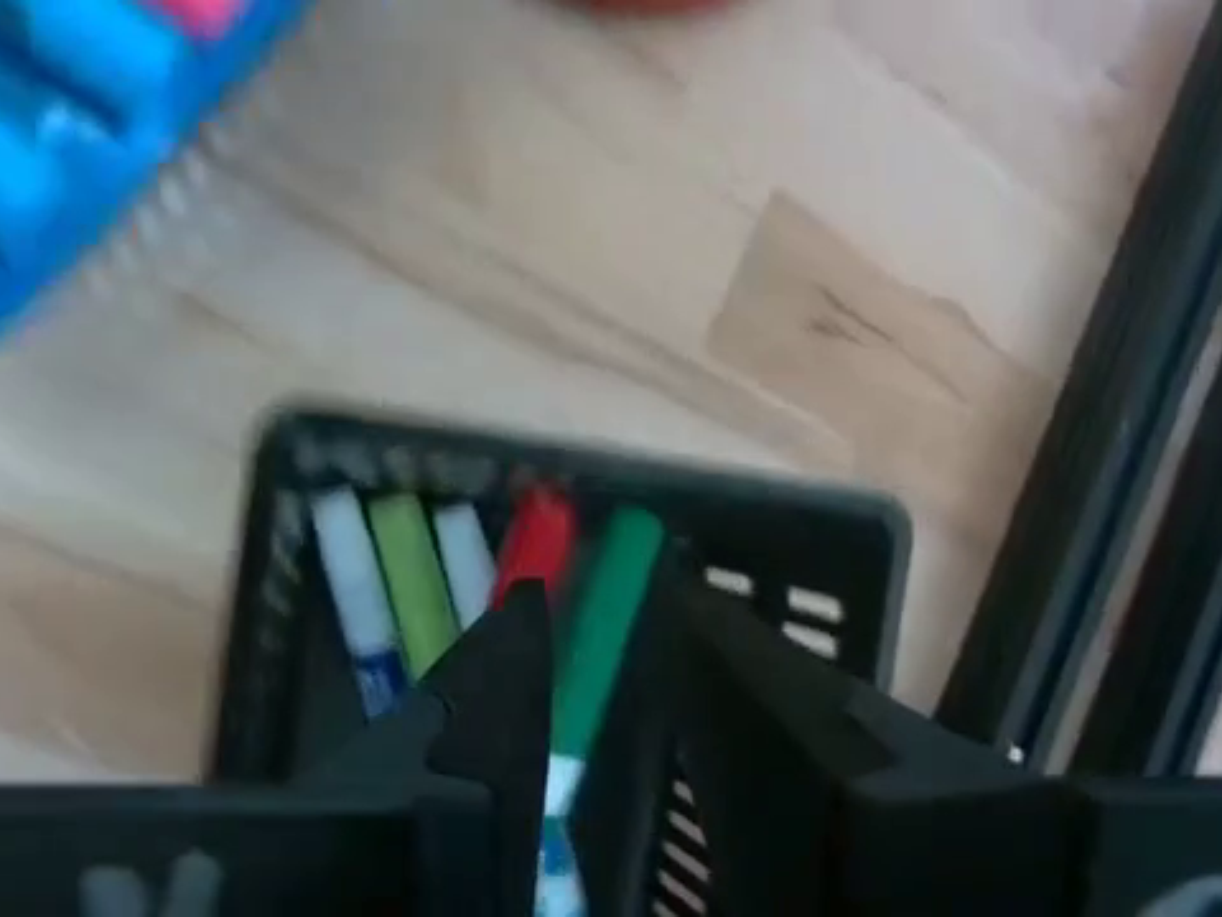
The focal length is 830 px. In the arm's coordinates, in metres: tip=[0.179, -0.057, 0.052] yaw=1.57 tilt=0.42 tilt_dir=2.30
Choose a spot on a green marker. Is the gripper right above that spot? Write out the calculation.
Green marker: pixel (599, 635)
Spot straight below the gripper: (521, 553)
Gap right in the picture ≈ 0.016 m
Gap up in the picture ≈ -0.016 m
Picture right, in the arm's axes = (cos(yaw), sin(yaw)) = (cos(1.57), sin(1.57)) = (0.001, 1.000)
Picture up, in the arm's axes = (-sin(yaw), cos(yaw)) = (-1.000, 0.001)
Move = gap right × picture right + gap up × picture up = 0.016 × (0.001, 1.000) + (-0.016) × (-1.000, 0.001) = (0.016, 0.016) m
Goal = tip + move = (0.179, -0.057) + (0.016, 0.016) = (0.195, -0.041) m
Distance to move = √(0.016² + 0.016²) = 0.023 m
Lined up (within 0.02 m)? 0.023 ≥ 0.02, so no
